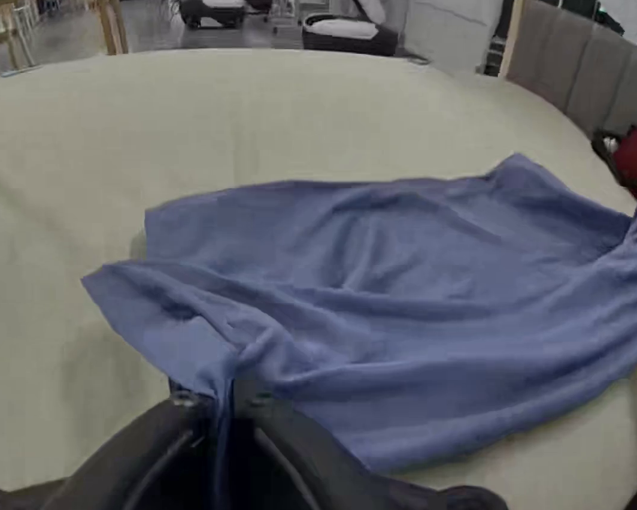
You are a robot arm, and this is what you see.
**Question:** Please tell me whether the spot at pixel (158, 63) or the spot at pixel (331, 408) is farther from the camera.
**Answer:** spot at pixel (158, 63)

**Question:** Depth reading at the spot at pixel (112, 64) (centimetres)? Leave out the unit.
**Answer:** 66.4

**Question:** Length of the straight line joining the spot at pixel (158, 63) and the spot at pixel (337, 139) (centimetres)? Leave out the unit.
**Answer:** 53.7

**Question:** In terms of distance to the camera, which is greater: the spot at pixel (253, 35) or the spot at pixel (449, 264)?
**Answer:** spot at pixel (253, 35)

**Question:** For the log: distance between the spot at pixel (331, 408) and the spot at pixel (253, 35) (centimetres)? Leave out the unit.
**Answer:** 350.1

**Question:** What is the distance between the camera and the spot at pixel (337, 139) (centimetres)? Leave out the unit.
**Answer:** 49.7

